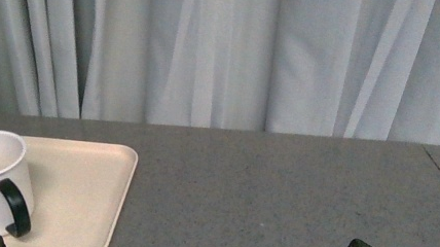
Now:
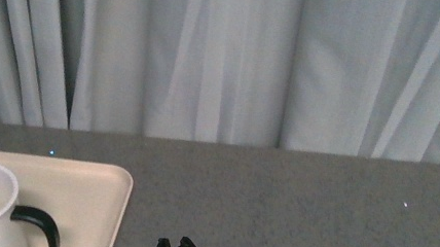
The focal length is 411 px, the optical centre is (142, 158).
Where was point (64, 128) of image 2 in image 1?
[76, 118]
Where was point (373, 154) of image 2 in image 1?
[345, 135]
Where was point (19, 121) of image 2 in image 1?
[36, 113]
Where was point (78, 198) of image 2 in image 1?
[91, 172]
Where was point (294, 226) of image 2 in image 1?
[275, 191]
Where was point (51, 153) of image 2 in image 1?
[65, 137]
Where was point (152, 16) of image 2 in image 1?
[152, 18]
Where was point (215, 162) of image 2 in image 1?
[208, 143]
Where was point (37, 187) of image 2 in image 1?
[56, 165]
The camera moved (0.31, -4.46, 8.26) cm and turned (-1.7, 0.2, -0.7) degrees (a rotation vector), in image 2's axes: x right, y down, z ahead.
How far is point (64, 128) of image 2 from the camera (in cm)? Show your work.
Match in image 1: (76, 118)
Lens distortion: small
Corrected for the turn = (76, 118) rotated by (1.7, -0.2, 0.7) degrees = (75, 105)
Parallax in y = 105 - 128 = -23 px
Pixels from centre = 105 - 158 = -53 px
Depth = (focal length * move down - pixels from centre * move ahead) / parallax = (411 * (-4.46) - (-53) * 8.26) / (-23) = (-1833.06 - (-437.78)) / (-23) = -1395.28 / (-23) = 60.7 cm
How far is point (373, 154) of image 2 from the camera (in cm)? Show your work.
Match in image 1: (345, 135)
Lens distortion: small
Corrected for the turn = (345, 135) rotated by (1.7, -0.2, 0.7) degrees = (344, 125)
Parallax in x = 344 - 373 = -29 px
Pixels from centre = 344 - 142 = 202 px
Depth = (focal length * move right - pixels from centre * move ahead) / parallax = (411 * 0.31 - 202 * 8.26) / (-29) = (127.41 - 1668.52) / (-29) = -1541.11 / (-29) = 53.1 cm
